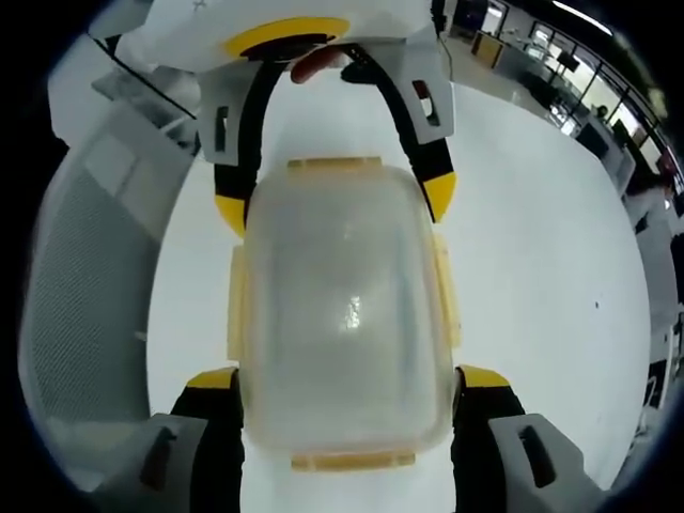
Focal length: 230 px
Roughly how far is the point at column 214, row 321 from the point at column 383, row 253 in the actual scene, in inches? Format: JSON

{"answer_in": 6.1}

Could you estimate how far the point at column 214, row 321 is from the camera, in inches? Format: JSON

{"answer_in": 6.8}

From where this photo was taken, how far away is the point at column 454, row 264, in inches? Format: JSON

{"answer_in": 7.6}

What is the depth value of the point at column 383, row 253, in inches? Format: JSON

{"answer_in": 5.0}

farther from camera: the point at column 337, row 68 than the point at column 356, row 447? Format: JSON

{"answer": true}

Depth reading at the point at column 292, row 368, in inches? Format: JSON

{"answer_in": 4.1}

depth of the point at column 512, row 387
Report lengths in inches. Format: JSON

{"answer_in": 5.9}

